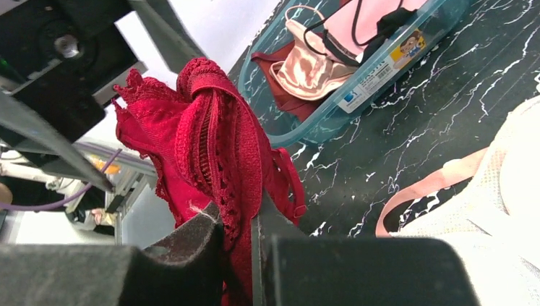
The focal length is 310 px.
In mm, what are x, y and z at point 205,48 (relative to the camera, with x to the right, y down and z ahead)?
(-158, -254, 758)

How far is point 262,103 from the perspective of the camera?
2.010 feet

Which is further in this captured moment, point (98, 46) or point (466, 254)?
point (466, 254)

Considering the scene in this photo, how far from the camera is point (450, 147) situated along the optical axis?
351 millimetres

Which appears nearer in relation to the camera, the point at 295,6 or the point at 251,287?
the point at 251,287

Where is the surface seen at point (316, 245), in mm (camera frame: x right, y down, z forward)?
(5, 10, 34)

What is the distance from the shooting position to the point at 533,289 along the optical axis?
259 millimetres

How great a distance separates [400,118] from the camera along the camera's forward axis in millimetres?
408

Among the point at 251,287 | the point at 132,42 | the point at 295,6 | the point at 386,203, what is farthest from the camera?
the point at 132,42

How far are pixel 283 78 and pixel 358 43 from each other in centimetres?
15.9

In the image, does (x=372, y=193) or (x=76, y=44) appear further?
(x=372, y=193)

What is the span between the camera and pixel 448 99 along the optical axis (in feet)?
1.220

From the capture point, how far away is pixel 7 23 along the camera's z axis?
179 mm

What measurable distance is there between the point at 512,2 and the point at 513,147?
18.5cm

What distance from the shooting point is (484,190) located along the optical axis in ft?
1.000

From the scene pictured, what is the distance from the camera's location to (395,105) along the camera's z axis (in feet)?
1.377

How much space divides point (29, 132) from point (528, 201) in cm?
37.7

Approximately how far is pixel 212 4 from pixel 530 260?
0.702m

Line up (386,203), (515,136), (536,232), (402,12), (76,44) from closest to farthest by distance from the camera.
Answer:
(76,44)
(536,232)
(515,136)
(402,12)
(386,203)

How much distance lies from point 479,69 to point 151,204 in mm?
814

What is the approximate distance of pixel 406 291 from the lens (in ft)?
0.101

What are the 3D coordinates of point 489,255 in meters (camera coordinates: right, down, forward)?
(0.196, 0.092, 0.284)

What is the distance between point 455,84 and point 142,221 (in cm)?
82.3
